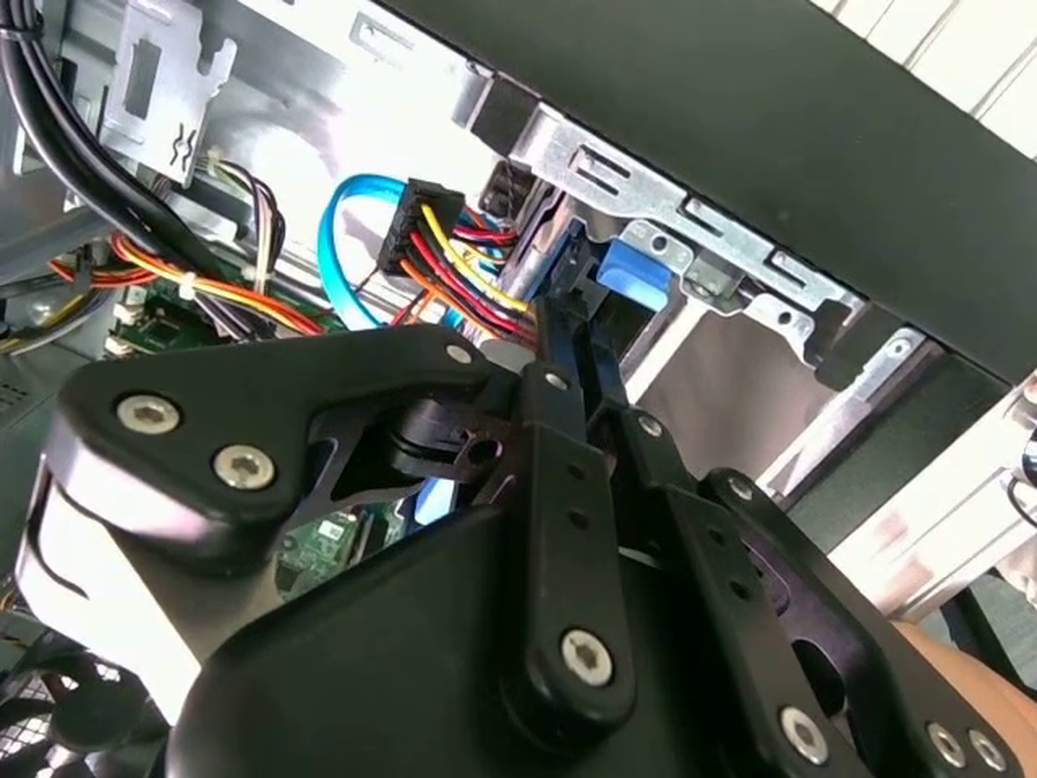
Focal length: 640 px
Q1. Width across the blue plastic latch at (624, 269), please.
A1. About 0.4 inches.

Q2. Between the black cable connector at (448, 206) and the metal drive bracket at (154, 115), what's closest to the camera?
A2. Looks like the black cable connector.

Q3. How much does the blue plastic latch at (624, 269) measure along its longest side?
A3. Roughly 0.6 inches.

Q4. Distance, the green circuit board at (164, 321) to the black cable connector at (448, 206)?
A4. About 8.3 inches, straight-line.

